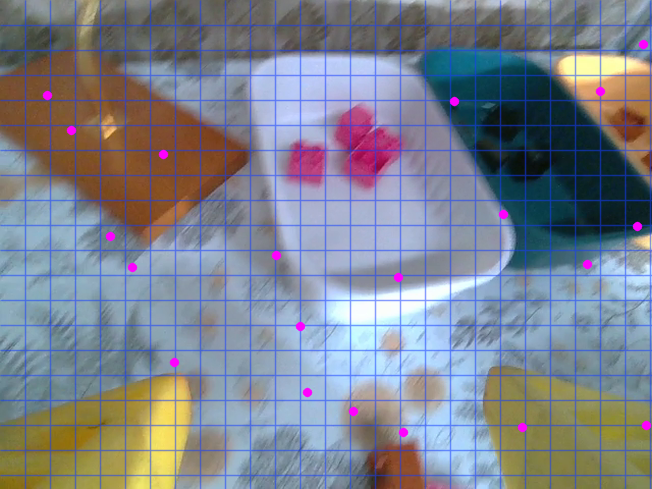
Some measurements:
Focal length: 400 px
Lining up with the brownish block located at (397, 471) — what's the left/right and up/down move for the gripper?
3.4 centimeters to the right and 13.1 centimeters down

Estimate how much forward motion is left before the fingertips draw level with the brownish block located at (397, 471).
6.9 centimeters

